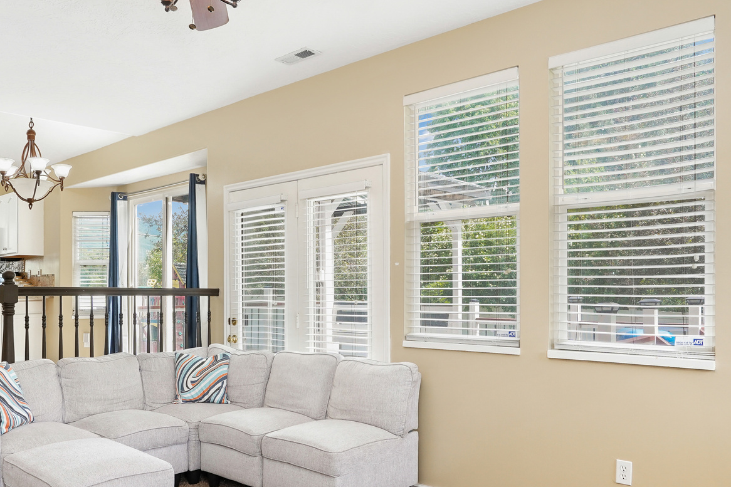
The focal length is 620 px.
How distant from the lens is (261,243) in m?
4.82

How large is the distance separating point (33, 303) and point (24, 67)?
3.78 m

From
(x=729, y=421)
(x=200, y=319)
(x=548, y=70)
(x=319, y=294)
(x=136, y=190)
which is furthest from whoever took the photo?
(x=136, y=190)

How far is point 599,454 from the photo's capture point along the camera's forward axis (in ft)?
10.3

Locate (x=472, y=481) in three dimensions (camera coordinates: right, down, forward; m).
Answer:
(0.60, 1.37, 3.54)

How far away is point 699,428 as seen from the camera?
2.90 m

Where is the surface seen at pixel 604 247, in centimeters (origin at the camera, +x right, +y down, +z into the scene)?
(117, 4, 328)

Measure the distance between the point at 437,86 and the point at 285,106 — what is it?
1.30m

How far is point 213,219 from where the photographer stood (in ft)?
17.1

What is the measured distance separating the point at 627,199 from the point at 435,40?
1493 millimetres

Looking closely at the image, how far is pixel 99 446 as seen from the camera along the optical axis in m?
2.81

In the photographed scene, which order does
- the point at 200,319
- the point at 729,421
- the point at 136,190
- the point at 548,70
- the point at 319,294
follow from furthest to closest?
the point at 136,190
the point at 200,319
the point at 319,294
the point at 548,70
the point at 729,421

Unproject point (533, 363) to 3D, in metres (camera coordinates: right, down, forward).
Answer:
(0.88, 0.65, 3.39)

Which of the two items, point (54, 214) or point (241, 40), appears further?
point (54, 214)

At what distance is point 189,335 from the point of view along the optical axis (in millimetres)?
5618

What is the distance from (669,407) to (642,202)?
3.18 ft

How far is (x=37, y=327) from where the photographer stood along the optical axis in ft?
22.9

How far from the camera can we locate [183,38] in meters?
3.73

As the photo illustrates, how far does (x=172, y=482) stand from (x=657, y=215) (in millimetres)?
2599

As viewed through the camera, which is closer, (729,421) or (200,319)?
(729,421)

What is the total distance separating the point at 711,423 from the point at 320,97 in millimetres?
3043

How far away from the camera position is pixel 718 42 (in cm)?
301

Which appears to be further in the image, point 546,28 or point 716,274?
point 546,28
